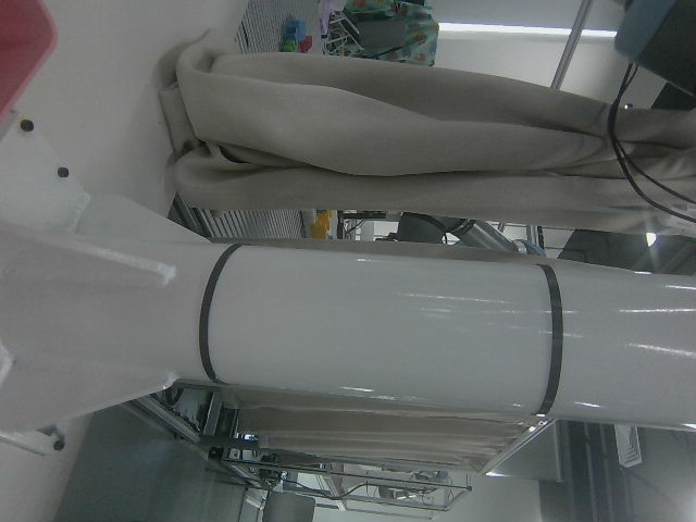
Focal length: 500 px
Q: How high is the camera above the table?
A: 33.2cm.
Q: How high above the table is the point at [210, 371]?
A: 19.5cm.
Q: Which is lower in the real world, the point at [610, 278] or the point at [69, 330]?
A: The point at [69, 330].
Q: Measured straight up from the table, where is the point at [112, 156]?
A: 0.0cm.
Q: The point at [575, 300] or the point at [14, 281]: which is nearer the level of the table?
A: The point at [14, 281].
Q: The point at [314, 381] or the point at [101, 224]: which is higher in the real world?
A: The point at [314, 381].
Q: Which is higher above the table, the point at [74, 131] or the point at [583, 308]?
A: The point at [583, 308].
